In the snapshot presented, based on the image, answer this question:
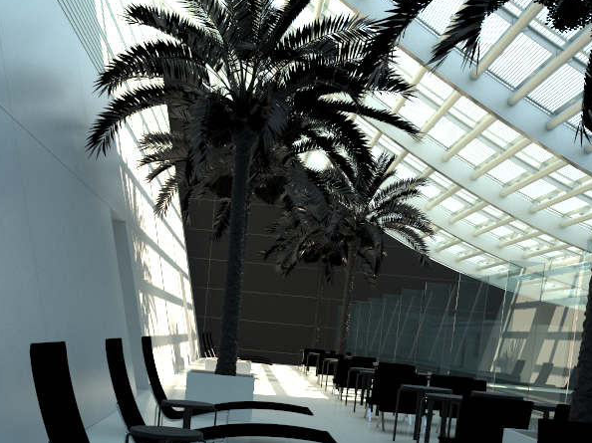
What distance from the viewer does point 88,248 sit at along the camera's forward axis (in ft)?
39.9

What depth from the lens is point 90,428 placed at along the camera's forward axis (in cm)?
995

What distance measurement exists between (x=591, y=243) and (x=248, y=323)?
93.0ft

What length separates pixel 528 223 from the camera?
25809 mm

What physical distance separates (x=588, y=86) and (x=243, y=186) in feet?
17.4

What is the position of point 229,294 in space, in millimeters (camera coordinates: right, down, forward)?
(-987, 1064, 13139)

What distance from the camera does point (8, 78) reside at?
356 inches

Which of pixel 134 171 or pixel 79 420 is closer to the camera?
pixel 79 420

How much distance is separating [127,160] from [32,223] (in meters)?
10.2

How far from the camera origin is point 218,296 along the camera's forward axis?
124ft

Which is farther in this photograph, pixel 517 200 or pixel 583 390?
pixel 517 200

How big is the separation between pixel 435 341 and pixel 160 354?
6.27 m

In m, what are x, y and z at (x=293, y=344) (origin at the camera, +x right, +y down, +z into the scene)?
(-0.07, 5.24, 37.61)

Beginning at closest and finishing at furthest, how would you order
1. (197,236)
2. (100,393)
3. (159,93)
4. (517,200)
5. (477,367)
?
1. (100,393)
2. (159,93)
3. (477,367)
4. (517,200)
5. (197,236)

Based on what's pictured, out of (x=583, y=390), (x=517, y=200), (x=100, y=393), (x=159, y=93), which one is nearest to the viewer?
(x=583, y=390)

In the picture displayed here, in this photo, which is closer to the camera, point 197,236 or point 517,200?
point 517,200

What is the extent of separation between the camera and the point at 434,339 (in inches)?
723

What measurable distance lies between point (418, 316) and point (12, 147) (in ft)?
46.3

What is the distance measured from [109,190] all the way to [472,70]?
339 inches

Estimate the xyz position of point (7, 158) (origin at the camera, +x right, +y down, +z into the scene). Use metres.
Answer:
(-2.72, -0.59, 8.39)

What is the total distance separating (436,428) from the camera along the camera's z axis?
14.1m

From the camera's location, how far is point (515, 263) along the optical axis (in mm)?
12871

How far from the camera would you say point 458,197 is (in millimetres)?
29011
